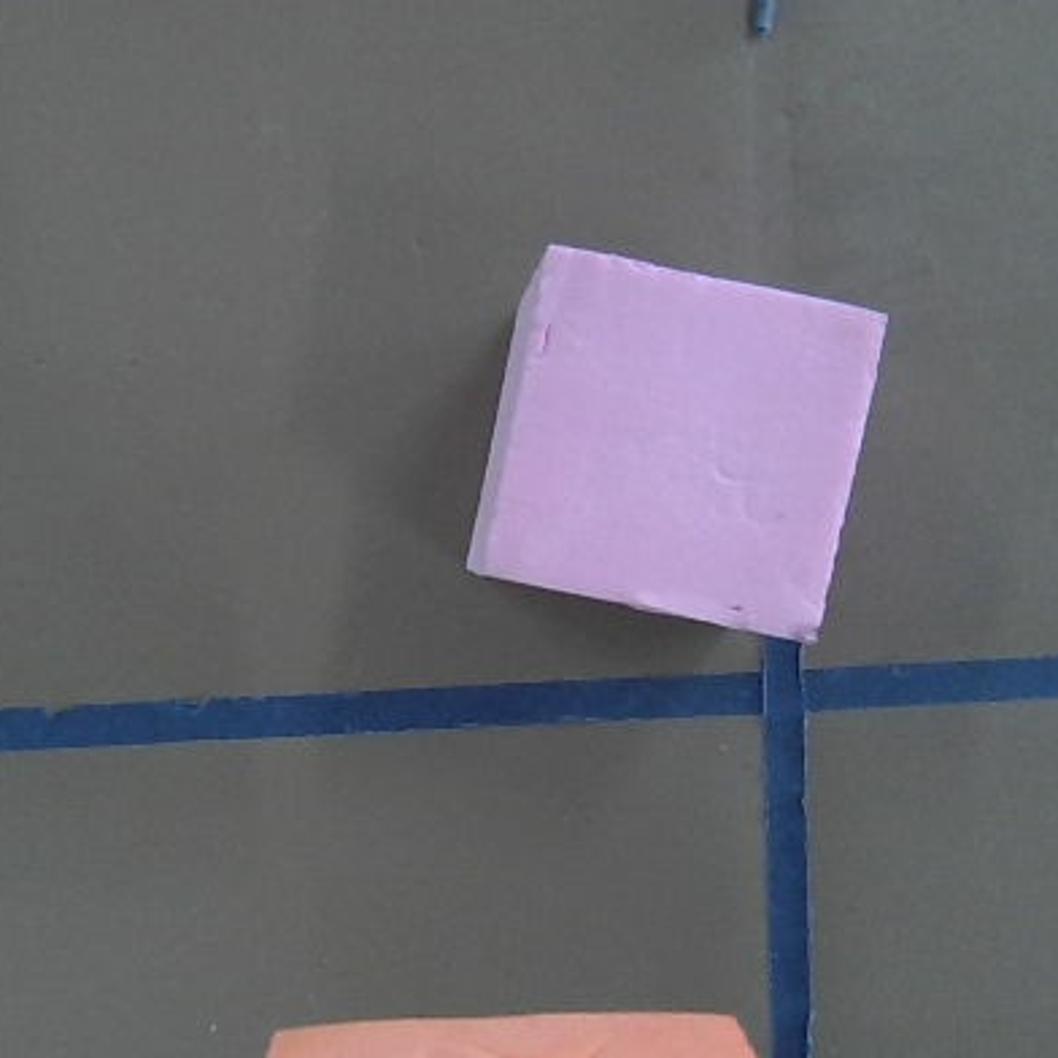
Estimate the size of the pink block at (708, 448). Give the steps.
Actual span ≈ 6.3 cm
Edges: (501, 406), (850, 478)
Apparent span = √((850 - 501)² + (478 - 406)²) = 356 px
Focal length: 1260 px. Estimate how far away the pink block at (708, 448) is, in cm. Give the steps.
Distance from the camera = focal length × actual span / apparent span = 1260 × 6.3 / 356 = 22.3 cm
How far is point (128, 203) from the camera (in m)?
0.274
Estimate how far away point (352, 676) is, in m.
0.283
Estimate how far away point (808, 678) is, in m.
0.286
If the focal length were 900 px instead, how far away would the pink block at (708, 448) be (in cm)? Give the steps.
Distance from the camera = focal length × actual span / apparent span = 900 × 6.3 / 356 = 15.9 cm
